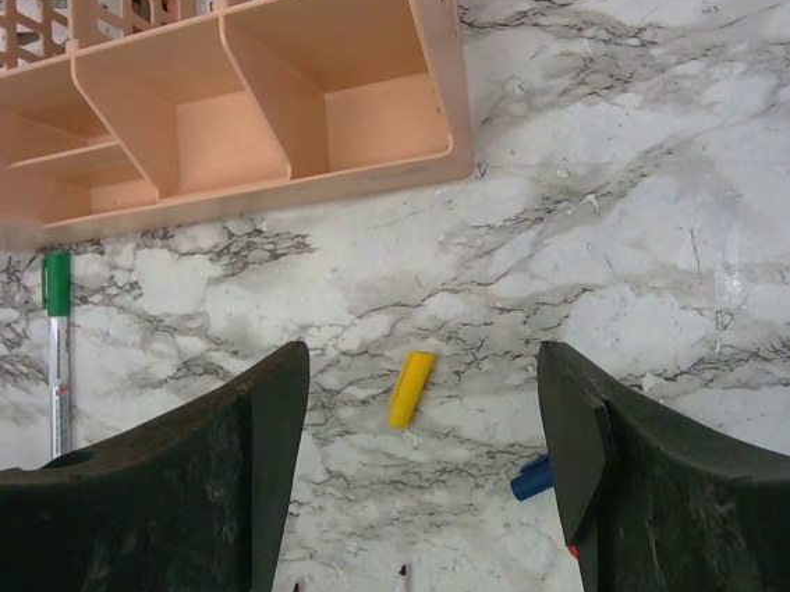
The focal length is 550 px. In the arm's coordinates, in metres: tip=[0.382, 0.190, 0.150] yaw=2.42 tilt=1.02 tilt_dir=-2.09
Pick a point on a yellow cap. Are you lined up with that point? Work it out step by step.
Yellow cap: pixel (420, 362)
Where the gripper would land, going straight down: (511, 348)
Gap right in the image ~ -0.045 m
Gap up in the image ~ -0.006 m
Image right, in the arm's axes = (cos(yaw), sin(yaw)) = (cos(2.42), sin(2.42)) = (-0.751, 0.661)
Image up, in the arm's axes = (-sin(yaw), cos(yaw)) = (-0.661, -0.751)
Move = gap right * image right + gap up * image up = -0.045 * (-0.751, 0.661) + (-0.006) * (-0.661, -0.751) = (0.038, -0.025) m
New position = tip + move = (0.382, 0.190) + (0.038, -0.025) = (0.420, 0.165) m
Length of the move = sqrt(0.038**2 + (-0.025)**2) = 0.045 m
Lined up (within 0.02 m)? 0.045 >= 0.02, so no
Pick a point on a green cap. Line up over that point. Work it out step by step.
Green cap: pixel (57, 262)
Where the gripper would land, going straight down: (511, 348)
Gap right in the image ~ -0.288 m
Gap up in the image ~ 0.057 m
Image right, in the arm's axes = (cos(yaw), sin(yaw)) = (cos(2.42), sin(2.42)) = (-0.751, 0.661)
Image up, in the arm's axes = (-sin(yaw), cos(yaw)) = (-0.661, -0.751)
Move = gap right * image right + gap up * image up = -0.288 * (-0.751, 0.661) + 0.057 * (-0.661, -0.751) = (0.179, -0.233) m
New position = tip + move = (0.382, 0.190) + (0.179, -0.233) = (0.561, -0.043) m
Length of the move = sqrt(0.179**2 + (-0.233)**2) = 0.294 m
Lined up to begin with (within 0.02 m)? 0.294 >= 0.02, so no
